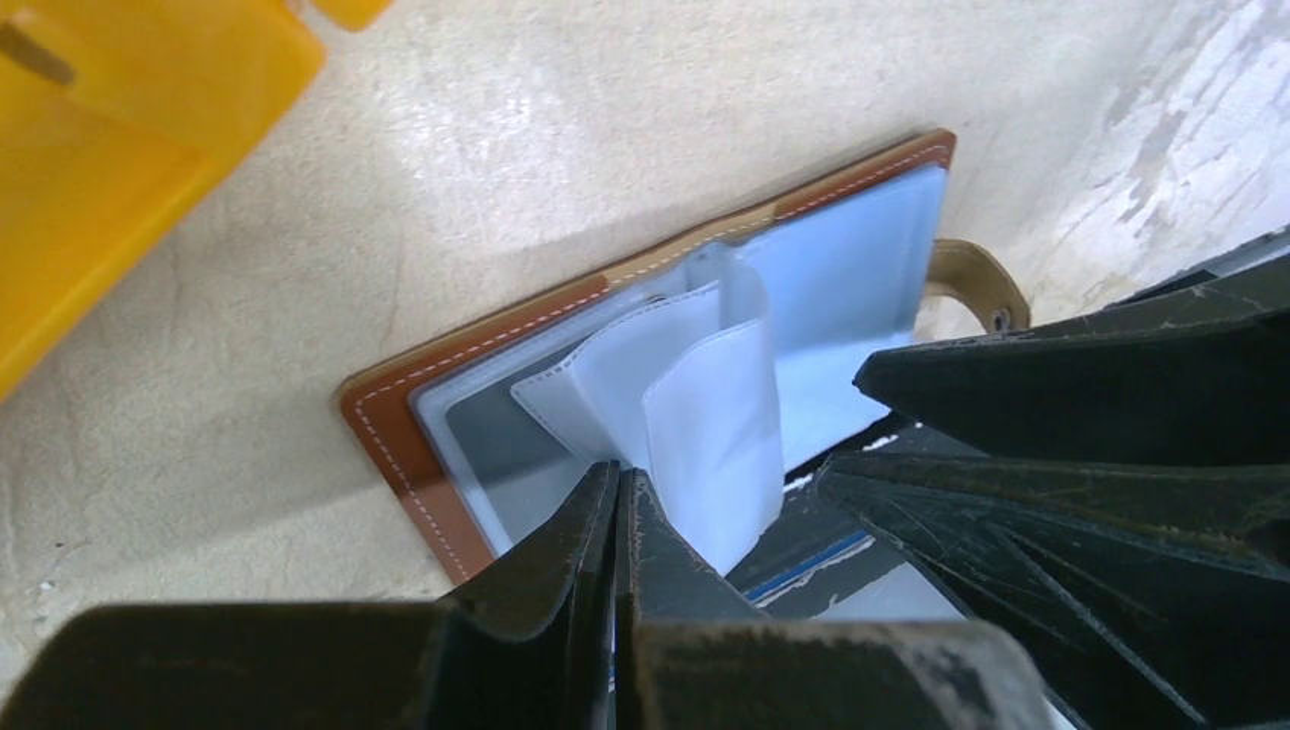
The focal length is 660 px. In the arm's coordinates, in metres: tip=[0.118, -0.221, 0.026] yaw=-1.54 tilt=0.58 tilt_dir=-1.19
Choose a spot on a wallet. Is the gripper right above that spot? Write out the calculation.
Wallet: at (674, 365)
Where the gripper would land: (604, 458)
Offset right in the picture: about 0.018 m
Offset up in the picture: about 0.021 m
Picture right, in the arm's axes = (cos(yaw), sin(yaw)) = (cos(-1.54), sin(-1.54)) = (0.031, -1.000)
Picture up, in the arm's axes = (-sin(yaw), cos(yaw)) = (1.000, 0.031)
Move = offset right * picture right + offset up * picture up = 0.018 * (0.031, -1.000) + 0.021 * (1.000, 0.031) = (0.022, -0.017) m
Target = tip + move = (0.118, -0.221) + (0.022, -0.017) = (0.140, -0.238) m
Length of the move = sqrt(0.022^2 + (-0.017)^2) = 0.028 m
Lined up (within 0.02 m)? 0.028 >= 0.02, so no
